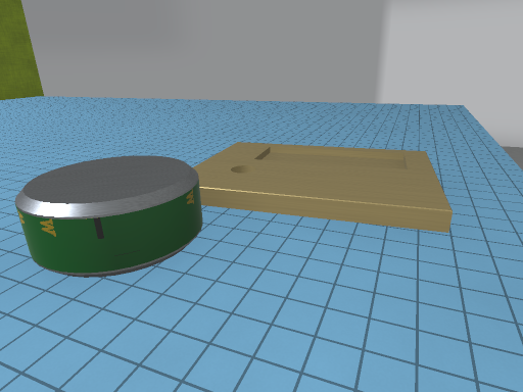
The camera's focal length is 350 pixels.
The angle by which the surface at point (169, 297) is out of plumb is 90 degrees.
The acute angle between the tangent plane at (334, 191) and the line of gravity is 90 degrees.
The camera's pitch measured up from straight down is 69 degrees.
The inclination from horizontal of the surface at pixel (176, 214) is 90 degrees.
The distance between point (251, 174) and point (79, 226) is 128mm.
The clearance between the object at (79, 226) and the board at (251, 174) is 8mm.
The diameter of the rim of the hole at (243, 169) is 19mm.
